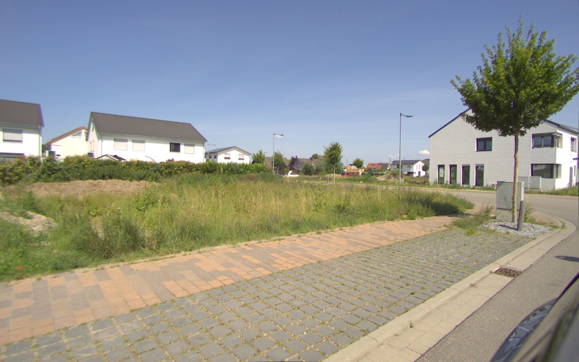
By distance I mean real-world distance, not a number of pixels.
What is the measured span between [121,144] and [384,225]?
129 feet

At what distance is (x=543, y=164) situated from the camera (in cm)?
2838

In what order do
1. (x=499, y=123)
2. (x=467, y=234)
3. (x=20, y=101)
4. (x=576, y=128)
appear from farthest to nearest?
1. (x=20, y=101)
2. (x=576, y=128)
3. (x=499, y=123)
4. (x=467, y=234)

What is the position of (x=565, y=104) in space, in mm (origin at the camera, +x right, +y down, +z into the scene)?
(8878, -2233, 9493)

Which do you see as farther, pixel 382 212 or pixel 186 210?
pixel 382 212

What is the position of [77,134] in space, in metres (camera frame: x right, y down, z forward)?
(-39.47, -7.75, 56.67)

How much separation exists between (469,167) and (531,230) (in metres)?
37.1

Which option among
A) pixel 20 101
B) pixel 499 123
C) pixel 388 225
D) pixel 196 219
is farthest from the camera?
pixel 20 101

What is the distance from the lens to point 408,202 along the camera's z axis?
444 inches

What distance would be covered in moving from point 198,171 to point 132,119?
19.3 metres

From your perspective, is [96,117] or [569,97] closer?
[569,97]

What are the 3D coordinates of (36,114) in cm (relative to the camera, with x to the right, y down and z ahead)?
(-2958, -717, 3558)

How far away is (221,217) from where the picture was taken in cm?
794

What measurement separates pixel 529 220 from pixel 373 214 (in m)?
5.81

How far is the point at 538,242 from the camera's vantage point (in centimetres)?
719

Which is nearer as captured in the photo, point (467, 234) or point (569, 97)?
point (467, 234)

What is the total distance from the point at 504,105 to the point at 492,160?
27.3 meters

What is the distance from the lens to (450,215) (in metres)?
11.0

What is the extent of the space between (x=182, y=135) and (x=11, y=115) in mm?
18944

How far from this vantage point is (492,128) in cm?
997

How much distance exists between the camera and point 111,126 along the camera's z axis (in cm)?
3951

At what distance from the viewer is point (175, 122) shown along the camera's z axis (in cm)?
4890

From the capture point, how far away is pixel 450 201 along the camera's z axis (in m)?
13.1
